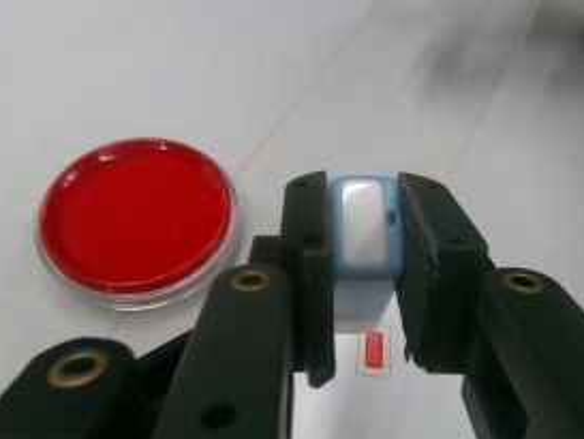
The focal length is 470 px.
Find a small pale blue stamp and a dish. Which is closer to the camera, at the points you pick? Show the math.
Small pale blue stamp: at (362, 240), depth ≈ 10.3 cm
Dish: at (135, 221), depth ≈ 19.0 cm
Compare the depths: 10.3 < 19.0
Closer to the camera: small pale blue stamp
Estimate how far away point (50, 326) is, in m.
0.177
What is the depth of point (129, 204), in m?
0.193
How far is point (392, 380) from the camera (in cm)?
18.0
